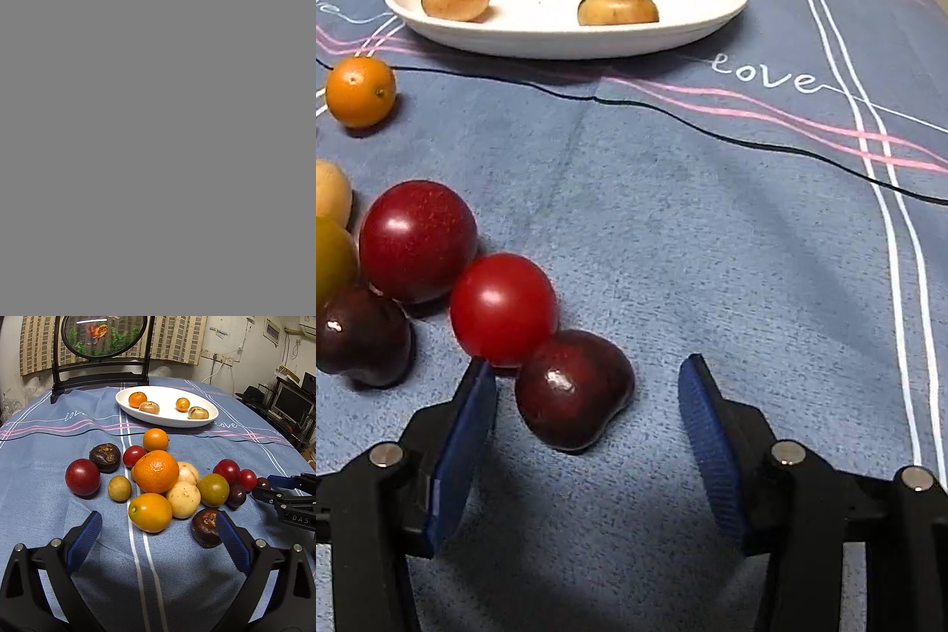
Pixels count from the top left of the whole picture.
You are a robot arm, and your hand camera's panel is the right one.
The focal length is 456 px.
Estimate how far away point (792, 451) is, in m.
0.075
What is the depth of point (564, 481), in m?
0.112
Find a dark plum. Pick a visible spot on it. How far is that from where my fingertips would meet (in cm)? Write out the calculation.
Where the fingertips would meet: pixel (592, 377), depth ≈ 12.9 cm
Dark plum: pixel (574, 388), depth ≈ 10.9 cm
Forward = object depth - fingertip depth = 10.9 - 12.9 = -2.0 cm
Right of the fingertips ≈ -0.4 cm
Down from the fingertips ≈ -0.3 cm
Distance = sqrt(forward^2 + right^2 + down^2) = sqrt((-2.0)^2 + (-0.4)^2 + (-0.3)^2) = 2.1 cm
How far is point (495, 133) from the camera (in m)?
0.200
